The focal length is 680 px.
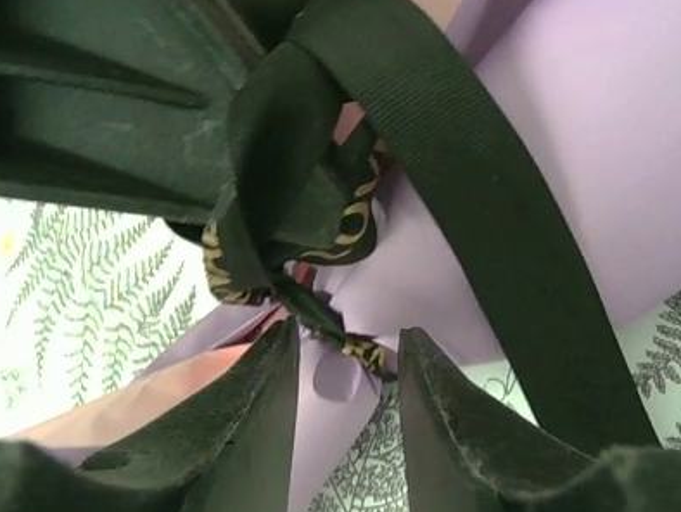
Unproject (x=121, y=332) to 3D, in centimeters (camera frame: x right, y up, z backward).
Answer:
(-9.0, -3.2, -28.3)

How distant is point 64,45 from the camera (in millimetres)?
130

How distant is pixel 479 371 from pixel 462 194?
79mm

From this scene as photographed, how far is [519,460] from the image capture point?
76 millimetres

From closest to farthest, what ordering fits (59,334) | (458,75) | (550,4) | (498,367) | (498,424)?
(498,424) → (458,75) → (550,4) → (498,367) → (59,334)

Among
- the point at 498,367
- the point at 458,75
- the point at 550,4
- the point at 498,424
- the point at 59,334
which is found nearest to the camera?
the point at 498,424

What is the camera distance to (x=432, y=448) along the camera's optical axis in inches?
3.39

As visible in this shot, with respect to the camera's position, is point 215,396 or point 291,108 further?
point 291,108

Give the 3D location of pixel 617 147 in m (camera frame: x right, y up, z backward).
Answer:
(0.060, 0.023, -0.145)

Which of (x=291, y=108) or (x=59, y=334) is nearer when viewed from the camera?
(x=291, y=108)

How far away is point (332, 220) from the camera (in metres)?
0.14

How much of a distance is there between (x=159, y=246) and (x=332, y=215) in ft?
0.54

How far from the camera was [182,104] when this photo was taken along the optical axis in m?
0.13

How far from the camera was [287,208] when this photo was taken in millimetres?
134

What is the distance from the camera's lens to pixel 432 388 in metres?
0.10

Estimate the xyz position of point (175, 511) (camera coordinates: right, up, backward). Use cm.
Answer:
(-1.3, -2.0, -5.3)

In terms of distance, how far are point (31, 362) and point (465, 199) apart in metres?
0.25

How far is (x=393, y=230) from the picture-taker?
6.30 inches

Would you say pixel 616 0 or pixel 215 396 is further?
pixel 616 0

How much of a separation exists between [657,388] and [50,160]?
15.1 centimetres

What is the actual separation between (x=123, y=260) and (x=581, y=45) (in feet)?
0.70

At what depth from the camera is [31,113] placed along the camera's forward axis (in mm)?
136

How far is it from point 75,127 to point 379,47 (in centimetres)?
6.2
